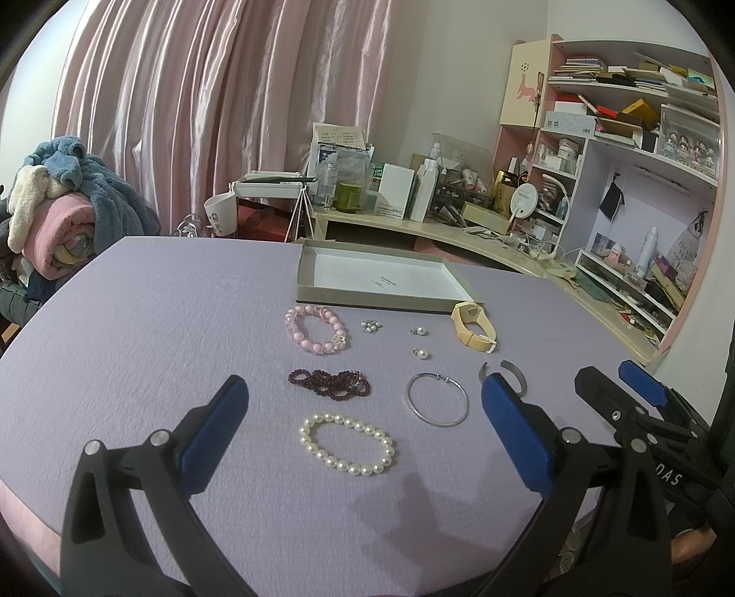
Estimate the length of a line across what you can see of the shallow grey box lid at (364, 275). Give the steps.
Real span ≈ 30.5 cm
Edges: (297, 270), (469, 284)
Span in the image = √((469 - 297)² + (284 - 270)²) = 173 px
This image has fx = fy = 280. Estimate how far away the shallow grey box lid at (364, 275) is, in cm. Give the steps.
Distance = focal length × real span / span in the image = 280 × 30.5 / 173 = 49.4 cm
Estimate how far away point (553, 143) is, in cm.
93.2
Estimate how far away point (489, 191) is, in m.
1.231
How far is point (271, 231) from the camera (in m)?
0.812
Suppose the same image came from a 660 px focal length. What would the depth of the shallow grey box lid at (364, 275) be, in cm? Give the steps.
Distance = focal length × real span / span in the image = 660 × 30.5 / 173 = 116.4 cm
